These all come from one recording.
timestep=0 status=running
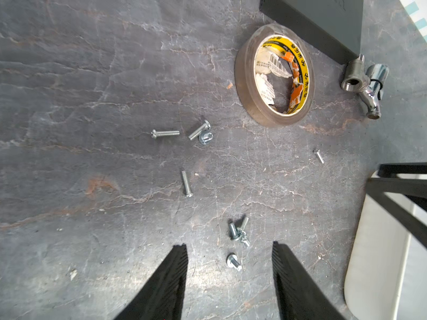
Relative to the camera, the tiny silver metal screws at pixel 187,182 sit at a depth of 16.0cm.
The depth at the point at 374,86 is 25.6cm.
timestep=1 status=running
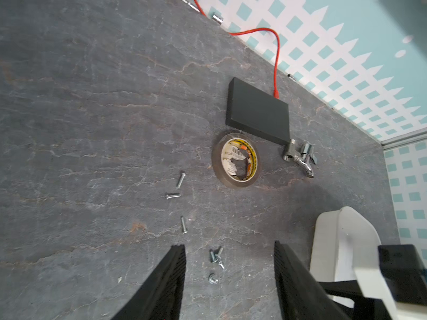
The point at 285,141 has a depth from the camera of 39.2cm.
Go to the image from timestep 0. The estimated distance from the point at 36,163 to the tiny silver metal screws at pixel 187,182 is 10.0cm.
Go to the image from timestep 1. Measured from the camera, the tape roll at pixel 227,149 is 34.3cm away.
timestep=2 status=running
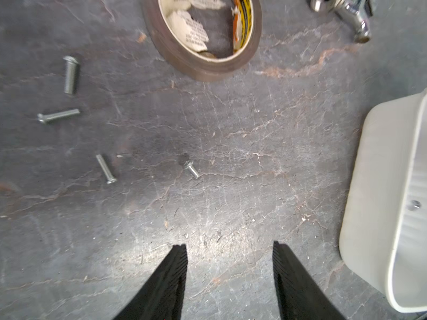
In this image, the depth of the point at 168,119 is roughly 15.5cm.
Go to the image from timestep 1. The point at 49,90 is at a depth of 25.5cm.
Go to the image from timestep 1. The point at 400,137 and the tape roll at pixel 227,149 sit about 81.3cm from each other.
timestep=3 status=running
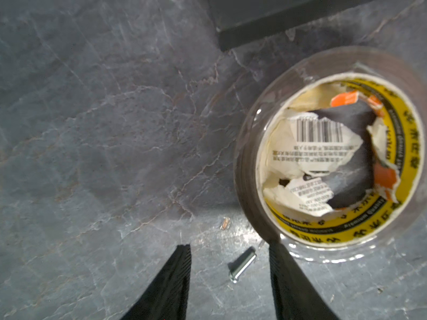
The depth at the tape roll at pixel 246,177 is 8.9cm.
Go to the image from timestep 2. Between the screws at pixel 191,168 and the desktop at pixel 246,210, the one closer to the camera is the screws.
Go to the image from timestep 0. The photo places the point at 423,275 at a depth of 28.1cm.
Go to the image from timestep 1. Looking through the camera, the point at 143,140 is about 28.9cm away.
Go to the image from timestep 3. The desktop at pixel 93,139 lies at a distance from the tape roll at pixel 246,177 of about 9.1cm.
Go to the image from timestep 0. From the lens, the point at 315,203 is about 23.1cm away.
